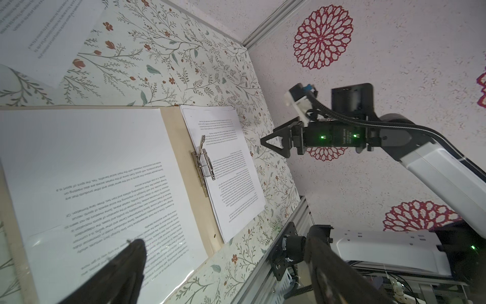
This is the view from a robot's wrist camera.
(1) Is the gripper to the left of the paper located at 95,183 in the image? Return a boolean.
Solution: false
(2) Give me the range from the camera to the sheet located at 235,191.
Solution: The camera is 45.2 centimeters from the sheet located at 235,191.
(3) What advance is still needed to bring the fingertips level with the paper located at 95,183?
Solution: 14.0 centimeters ahead.
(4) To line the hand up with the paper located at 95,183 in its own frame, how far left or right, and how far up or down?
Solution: The in-plane displacement from the gripper axis to the paper located at 95,183 amounts to 18.9 centimeters to the left and 6.0 centimeters down.
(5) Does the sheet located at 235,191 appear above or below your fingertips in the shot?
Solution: The sheet located at 235,191 appears above the fingertips in the shot.
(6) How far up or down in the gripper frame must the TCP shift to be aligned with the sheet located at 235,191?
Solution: The up/down move of the end effector in its own frame that lines it up with the sheet located at 235,191 is 20.6 centimeters down.
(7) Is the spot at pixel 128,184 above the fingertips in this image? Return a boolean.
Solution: True.
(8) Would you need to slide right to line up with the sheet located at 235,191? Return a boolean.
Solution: true
